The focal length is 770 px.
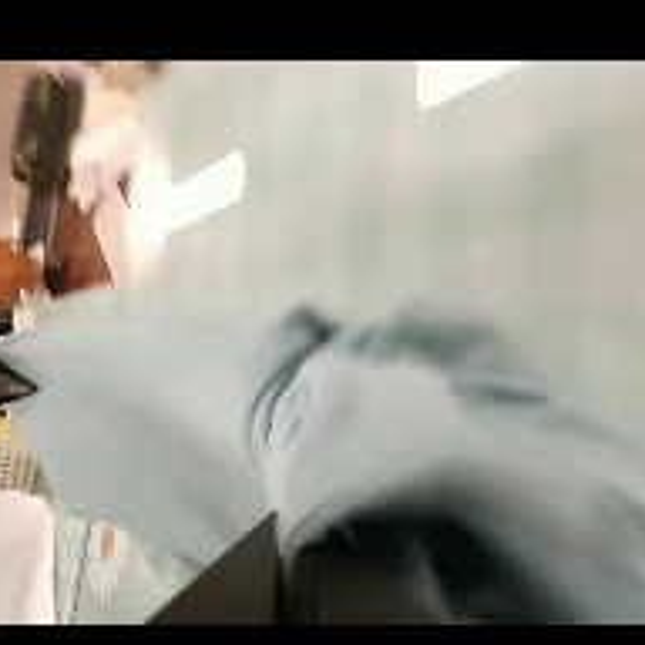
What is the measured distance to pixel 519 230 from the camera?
39.9cm

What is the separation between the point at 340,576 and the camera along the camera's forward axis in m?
0.15

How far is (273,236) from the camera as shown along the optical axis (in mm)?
595

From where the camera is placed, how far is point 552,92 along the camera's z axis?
400mm

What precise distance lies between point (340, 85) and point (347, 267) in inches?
5.41

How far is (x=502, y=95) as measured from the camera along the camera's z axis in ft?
1.41

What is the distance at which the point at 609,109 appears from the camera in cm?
37.1

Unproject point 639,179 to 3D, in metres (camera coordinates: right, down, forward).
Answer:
(0.138, -0.062, 0.350)

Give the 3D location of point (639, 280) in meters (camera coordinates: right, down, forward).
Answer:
(0.135, -0.017, 0.339)

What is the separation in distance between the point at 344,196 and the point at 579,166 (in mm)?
186

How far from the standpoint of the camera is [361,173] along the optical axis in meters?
0.52

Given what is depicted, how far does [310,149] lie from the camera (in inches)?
22.61

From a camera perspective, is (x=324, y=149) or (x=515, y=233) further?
(x=324, y=149)

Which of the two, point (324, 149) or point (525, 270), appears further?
point (324, 149)

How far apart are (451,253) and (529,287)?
6.1 centimetres

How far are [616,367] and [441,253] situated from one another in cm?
13.2

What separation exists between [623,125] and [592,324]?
0.296ft

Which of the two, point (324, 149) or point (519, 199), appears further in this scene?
point (324, 149)

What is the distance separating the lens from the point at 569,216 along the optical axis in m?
0.38

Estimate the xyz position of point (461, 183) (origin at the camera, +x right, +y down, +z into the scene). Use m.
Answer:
(0.077, -0.077, 0.440)

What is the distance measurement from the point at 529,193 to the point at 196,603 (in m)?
0.32
